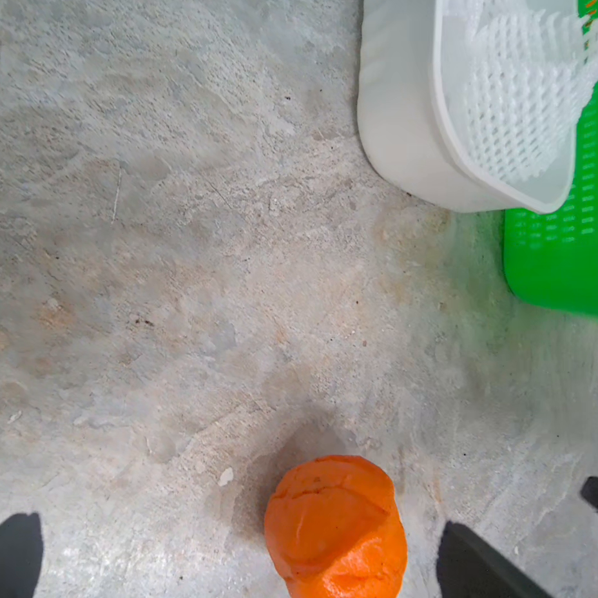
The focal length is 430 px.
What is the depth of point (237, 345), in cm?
21.6
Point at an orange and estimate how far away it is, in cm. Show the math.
Location: (337, 538)
Edge pixels: (272, 560), (403, 528)
Size in pixels = √((403 − 272)² + (560 − 528)²) = 135 px
Real size ≈ 6.0 cm
Depth = focal length × real size / size in pixels = 430 × 6.0 / 135 = 19.1 cm
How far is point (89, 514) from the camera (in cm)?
17.5
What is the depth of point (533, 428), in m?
0.371
